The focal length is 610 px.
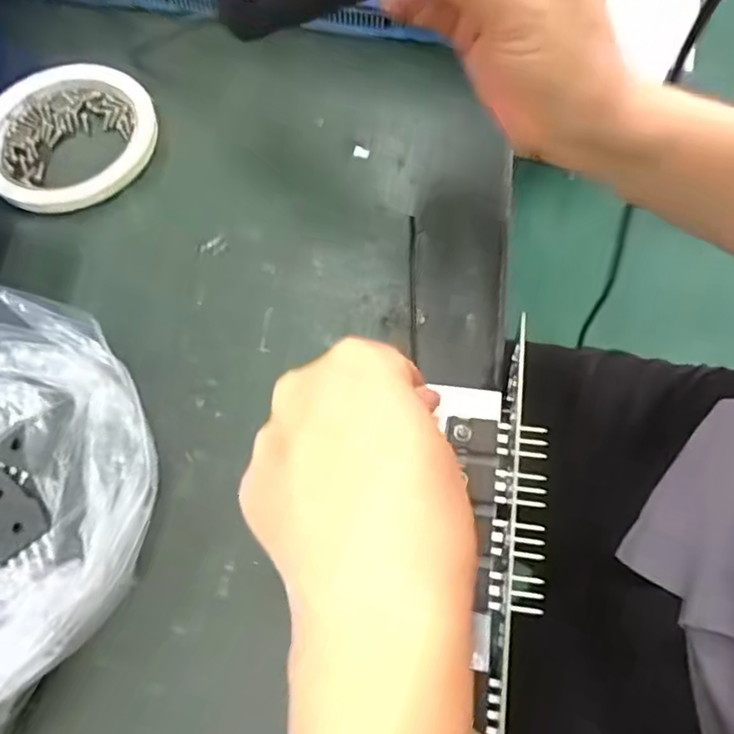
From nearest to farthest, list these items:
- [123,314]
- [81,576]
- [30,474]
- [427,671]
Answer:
[427,671], [81,576], [30,474], [123,314]

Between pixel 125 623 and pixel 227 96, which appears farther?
pixel 227 96

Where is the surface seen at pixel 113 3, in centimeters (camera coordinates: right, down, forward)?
(-16.0, -23.0, 38.1)

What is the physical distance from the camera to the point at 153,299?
0.971 feet

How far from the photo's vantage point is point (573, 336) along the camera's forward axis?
0.91 metres

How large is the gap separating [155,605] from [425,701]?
145 mm

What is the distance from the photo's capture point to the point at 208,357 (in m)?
0.29

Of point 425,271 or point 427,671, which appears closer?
point 427,671

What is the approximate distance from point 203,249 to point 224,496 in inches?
5.06

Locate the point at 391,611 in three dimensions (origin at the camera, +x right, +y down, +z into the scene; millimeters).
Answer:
(6, 62, 156)

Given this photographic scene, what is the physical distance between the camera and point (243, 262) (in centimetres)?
31.1

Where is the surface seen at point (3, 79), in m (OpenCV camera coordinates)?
(-0.245, -0.194, 0.406)

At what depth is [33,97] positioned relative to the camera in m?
0.35

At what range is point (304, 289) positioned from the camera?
0.30 meters

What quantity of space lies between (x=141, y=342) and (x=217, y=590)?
0.12 metres

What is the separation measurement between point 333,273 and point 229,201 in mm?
74

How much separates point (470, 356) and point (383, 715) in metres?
0.18

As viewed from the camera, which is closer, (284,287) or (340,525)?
(340,525)

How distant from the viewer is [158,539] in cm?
25.7

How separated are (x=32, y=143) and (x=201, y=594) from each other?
26.5 cm

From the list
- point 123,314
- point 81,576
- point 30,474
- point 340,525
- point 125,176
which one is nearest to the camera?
point 340,525

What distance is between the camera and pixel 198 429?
0.28 m

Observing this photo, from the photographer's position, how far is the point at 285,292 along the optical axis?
0.30m
